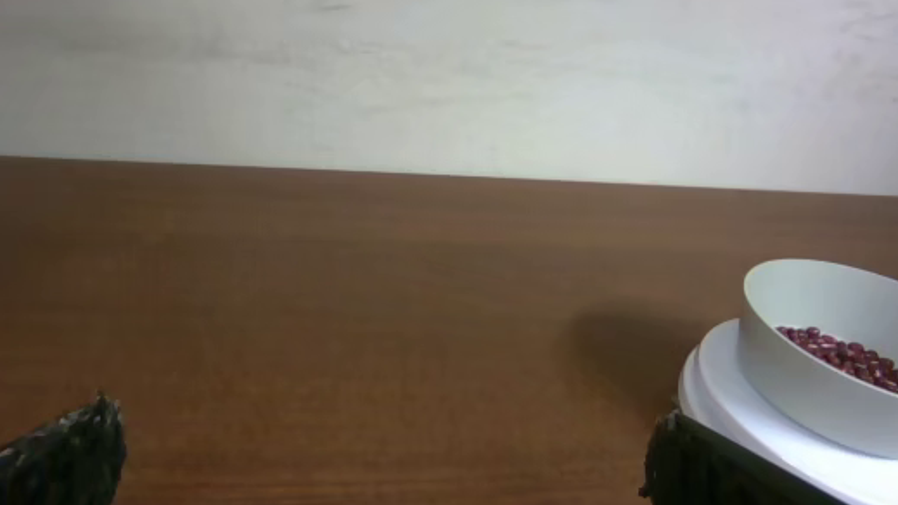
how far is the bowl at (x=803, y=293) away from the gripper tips Approximately 335 mm.
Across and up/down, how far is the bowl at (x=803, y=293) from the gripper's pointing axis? 241 mm to the right and 99 mm down.
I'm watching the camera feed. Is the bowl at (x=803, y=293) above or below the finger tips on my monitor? Above.
